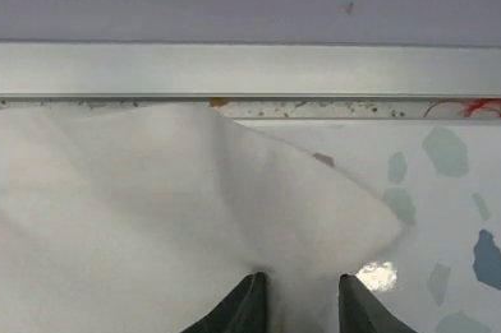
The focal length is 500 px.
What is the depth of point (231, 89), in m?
0.191
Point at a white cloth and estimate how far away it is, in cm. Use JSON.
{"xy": [143, 207], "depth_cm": 15.7}
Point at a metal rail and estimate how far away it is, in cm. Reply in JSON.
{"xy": [295, 69], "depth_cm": 19.5}
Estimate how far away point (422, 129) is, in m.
0.181
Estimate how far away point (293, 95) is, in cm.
19.4
